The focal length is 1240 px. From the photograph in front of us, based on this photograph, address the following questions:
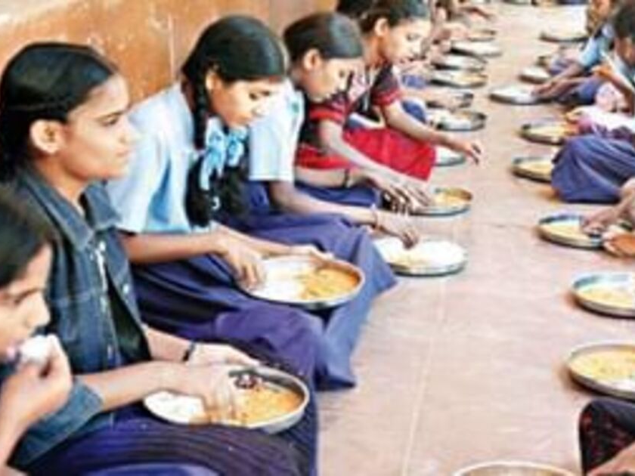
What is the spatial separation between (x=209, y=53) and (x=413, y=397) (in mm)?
1054

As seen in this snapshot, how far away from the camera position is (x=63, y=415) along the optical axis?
7.33 ft

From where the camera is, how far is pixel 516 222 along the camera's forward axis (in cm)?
485

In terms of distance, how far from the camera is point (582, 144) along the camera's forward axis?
5.04 metres

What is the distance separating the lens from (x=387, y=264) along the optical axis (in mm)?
4108

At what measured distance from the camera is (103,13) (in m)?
3.65

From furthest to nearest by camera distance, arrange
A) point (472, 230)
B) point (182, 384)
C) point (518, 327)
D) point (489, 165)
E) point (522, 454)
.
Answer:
point (489, 165)
point (472, 230)
point (518, 327)
point (522, 454)
point (182, 384)

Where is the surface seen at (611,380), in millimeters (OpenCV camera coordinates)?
(791, 384, 3321)

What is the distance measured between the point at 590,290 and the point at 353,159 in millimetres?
934

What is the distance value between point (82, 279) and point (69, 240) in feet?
0.26

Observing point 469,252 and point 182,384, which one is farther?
point 469,252

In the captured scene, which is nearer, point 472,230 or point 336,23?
point 336,23

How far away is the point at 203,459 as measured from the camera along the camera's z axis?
7.27ft

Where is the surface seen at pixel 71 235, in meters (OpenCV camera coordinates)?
(-0.46, 0.00, 2.36)

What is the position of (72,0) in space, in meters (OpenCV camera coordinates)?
(-0.67, -0.65, 3.40)

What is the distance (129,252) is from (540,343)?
1.33 m

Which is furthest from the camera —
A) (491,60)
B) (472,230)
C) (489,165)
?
(491,60)

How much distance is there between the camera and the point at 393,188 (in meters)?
4.26

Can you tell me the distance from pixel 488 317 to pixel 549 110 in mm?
3161

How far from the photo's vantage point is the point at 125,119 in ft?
8.45

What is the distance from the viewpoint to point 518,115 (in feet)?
21.9

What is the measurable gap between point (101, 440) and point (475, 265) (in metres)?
2.30

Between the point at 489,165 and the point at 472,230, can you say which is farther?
the point at 489,165
